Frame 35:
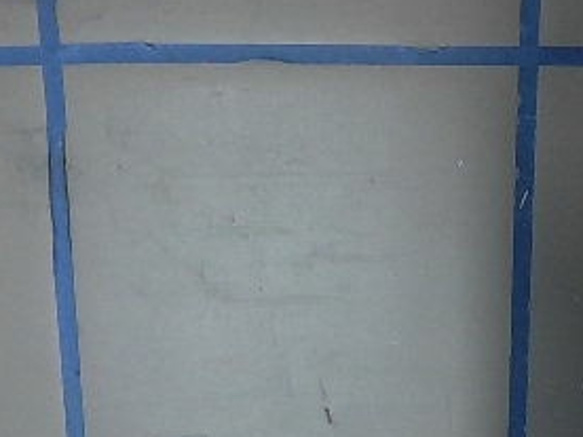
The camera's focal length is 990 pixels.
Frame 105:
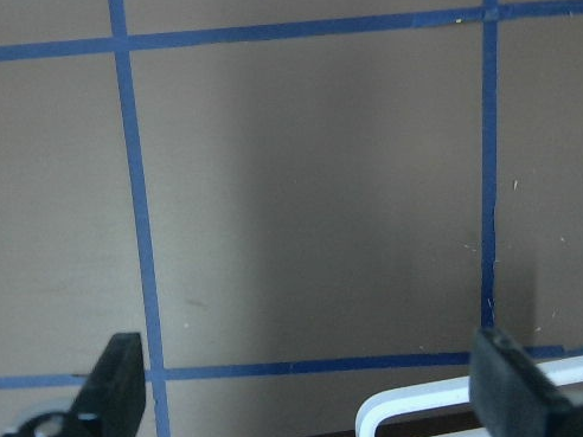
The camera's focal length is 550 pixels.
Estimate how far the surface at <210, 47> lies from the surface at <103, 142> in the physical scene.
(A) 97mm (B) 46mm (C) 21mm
A
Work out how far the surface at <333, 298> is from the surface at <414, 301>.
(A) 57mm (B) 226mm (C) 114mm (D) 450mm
A
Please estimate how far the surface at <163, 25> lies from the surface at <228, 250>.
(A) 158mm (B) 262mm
A
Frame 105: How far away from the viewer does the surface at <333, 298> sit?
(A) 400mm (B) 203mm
A
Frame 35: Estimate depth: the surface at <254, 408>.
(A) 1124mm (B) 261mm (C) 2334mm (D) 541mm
D
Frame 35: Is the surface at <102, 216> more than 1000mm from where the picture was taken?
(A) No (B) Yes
A
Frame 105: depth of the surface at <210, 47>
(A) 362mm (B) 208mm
A
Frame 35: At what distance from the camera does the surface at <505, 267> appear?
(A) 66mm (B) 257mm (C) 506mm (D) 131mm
C
